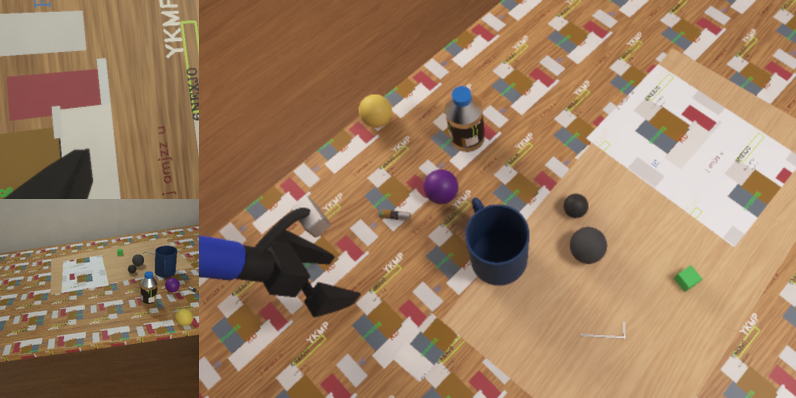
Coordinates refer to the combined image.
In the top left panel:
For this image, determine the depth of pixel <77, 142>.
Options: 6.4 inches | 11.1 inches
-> 6.4 inches
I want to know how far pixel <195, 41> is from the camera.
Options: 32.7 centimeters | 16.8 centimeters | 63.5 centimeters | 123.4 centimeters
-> 16.8 centimeters
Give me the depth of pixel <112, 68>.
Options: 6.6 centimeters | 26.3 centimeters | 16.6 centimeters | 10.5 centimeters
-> 16.6 centimeters
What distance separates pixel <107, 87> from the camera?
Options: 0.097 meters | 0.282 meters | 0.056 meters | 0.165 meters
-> 0.165 meters
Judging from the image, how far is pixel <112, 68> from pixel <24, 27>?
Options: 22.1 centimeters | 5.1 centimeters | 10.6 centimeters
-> 5.1 centimeters
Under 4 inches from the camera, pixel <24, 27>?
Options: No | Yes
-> No
